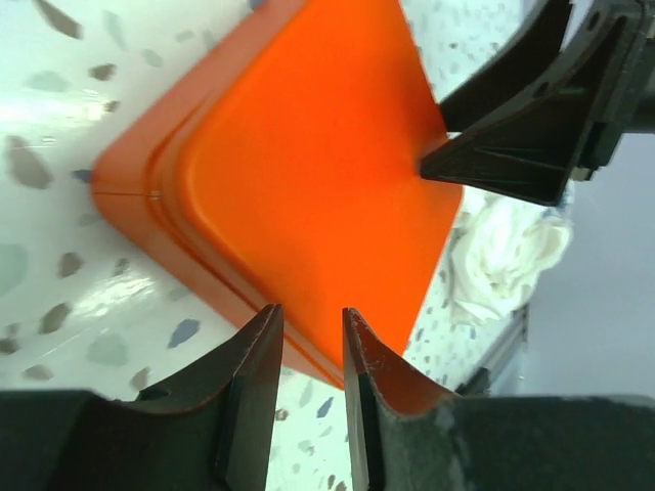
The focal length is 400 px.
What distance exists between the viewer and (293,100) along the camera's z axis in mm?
165

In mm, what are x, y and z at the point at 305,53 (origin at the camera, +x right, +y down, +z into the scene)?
(-12, -83, 170)

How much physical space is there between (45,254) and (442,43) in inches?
14.93

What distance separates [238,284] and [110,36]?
4.78 inches

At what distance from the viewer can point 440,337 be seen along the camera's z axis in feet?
1.501

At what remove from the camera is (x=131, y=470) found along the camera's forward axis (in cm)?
2.9

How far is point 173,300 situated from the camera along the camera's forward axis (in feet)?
0.671

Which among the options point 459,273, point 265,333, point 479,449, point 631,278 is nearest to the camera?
point 479,449

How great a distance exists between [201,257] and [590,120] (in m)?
0.189

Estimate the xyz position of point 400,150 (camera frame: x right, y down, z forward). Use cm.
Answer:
(3.9, -5.7, 23.2)

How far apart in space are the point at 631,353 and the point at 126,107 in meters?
0.752

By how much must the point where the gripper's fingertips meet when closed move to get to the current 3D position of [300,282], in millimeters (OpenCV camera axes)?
(-6, -10, 24)

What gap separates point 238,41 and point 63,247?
0.121m

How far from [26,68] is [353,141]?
5.35 inches

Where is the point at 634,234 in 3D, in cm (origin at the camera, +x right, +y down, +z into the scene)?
(43.8, -2.0, 57.5)

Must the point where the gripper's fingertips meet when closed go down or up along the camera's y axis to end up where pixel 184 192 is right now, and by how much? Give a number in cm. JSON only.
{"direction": "up", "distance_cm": 4.2}

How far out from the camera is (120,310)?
0.606 ft

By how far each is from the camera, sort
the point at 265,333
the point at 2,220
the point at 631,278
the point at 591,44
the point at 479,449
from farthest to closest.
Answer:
the point at 631,278 → the point at 591,44 → the point at 2,220 → the point at 265,333 → the point at 479,449

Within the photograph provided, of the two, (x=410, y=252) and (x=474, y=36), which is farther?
(x=474, y=36)

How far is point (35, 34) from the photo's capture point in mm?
150

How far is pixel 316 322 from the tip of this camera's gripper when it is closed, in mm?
33

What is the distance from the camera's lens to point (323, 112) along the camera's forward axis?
0.179m

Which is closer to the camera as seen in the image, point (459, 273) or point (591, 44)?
point (591, 44)

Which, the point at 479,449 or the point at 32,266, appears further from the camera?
the point at 32,266

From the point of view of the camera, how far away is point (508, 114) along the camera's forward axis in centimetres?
20.6

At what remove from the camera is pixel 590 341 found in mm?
656

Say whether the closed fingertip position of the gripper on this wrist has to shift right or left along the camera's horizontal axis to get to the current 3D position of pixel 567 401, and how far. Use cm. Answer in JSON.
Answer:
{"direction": "right", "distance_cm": 2.8}
